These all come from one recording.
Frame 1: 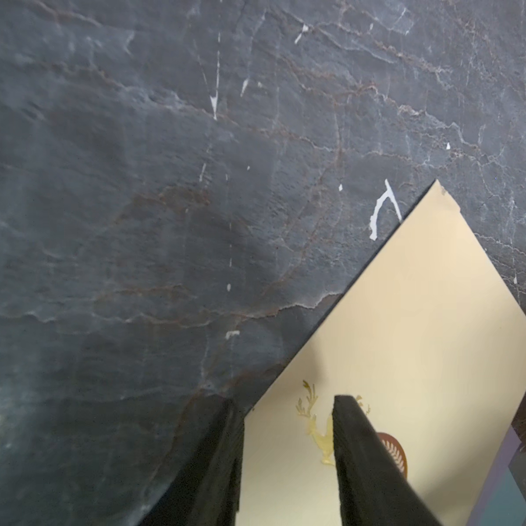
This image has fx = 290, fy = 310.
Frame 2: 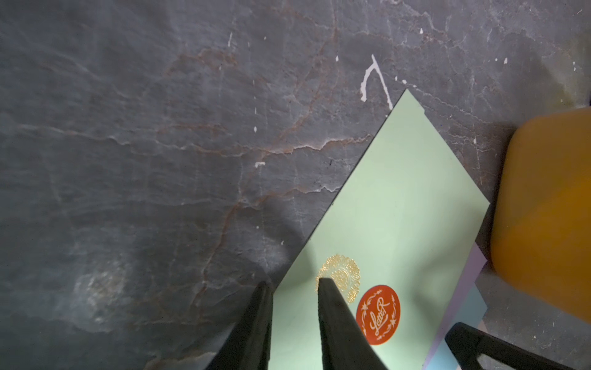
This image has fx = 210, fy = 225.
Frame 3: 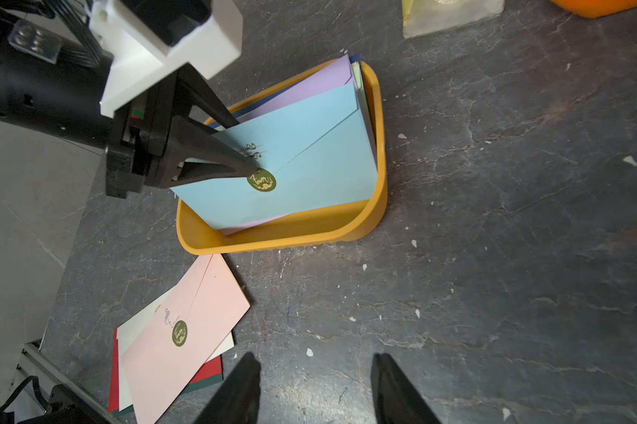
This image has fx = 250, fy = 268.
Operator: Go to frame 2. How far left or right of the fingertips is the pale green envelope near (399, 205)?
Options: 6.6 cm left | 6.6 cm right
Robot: 6.6 cm right
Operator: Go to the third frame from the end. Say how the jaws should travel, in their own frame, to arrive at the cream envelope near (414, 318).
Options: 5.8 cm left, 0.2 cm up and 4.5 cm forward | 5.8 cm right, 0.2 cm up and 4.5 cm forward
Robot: 5.8 cm right, 0.2 cm up and 4.5 cm forward
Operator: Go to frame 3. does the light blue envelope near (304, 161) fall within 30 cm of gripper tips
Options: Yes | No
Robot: Yes
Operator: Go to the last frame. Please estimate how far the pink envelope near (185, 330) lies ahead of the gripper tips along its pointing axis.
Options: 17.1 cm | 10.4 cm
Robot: 17.1 cm
